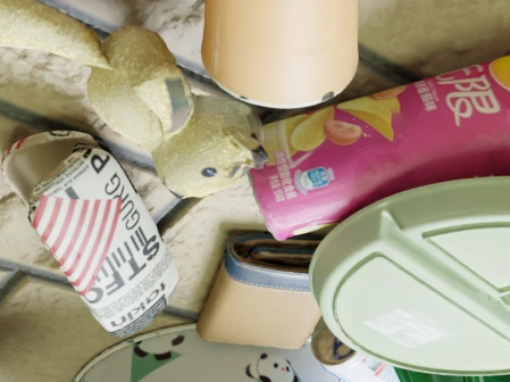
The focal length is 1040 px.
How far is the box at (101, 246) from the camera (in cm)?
64.1
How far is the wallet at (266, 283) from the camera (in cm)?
75.4
